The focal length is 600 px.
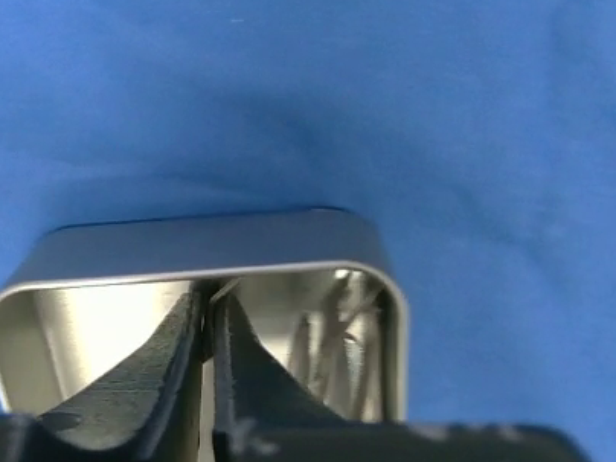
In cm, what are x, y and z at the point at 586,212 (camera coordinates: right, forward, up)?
(6.3, 14.5, 0.4)

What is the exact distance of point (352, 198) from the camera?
0.140m

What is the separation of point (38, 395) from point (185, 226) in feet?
0.196

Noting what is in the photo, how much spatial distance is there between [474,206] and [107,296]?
0.092m

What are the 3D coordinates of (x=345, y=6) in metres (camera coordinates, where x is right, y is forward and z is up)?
(0.007, 0.124, 0.046)

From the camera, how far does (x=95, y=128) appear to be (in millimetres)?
130

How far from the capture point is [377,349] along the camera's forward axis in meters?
0.150

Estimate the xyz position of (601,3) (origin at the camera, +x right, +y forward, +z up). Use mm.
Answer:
(58, 127, 45)

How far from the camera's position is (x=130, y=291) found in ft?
0.483

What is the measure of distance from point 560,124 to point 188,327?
9.0cm

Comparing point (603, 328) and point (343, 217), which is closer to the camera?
point (343, 217)

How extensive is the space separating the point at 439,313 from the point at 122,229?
81 mm

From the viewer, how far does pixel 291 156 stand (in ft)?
0.444

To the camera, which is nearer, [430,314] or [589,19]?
[589,19]

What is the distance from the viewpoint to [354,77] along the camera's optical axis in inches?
5.10

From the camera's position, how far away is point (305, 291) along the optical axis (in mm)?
146

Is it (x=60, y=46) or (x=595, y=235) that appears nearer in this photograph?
(x=60, y=46)

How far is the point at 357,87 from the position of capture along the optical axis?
5.13 inches

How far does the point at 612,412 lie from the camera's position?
6.64 inches

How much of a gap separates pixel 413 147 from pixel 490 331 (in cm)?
5.3
